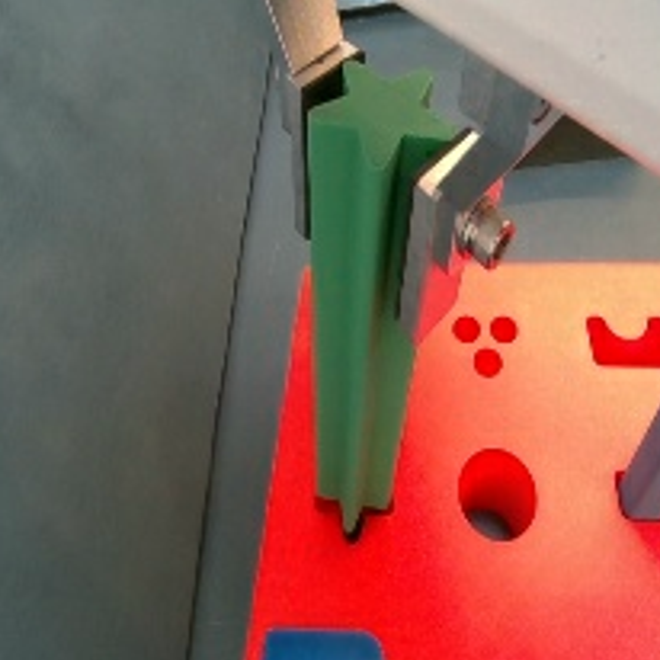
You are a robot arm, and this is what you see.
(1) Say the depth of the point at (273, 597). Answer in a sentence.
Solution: It's roughly 8.6 inches from the lens.
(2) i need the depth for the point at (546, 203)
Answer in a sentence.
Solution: The point at (546, 203) sits about 15.4 inches away.
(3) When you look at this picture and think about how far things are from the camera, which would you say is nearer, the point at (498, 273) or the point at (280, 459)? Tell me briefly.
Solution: Closer: the point at (280, 459)
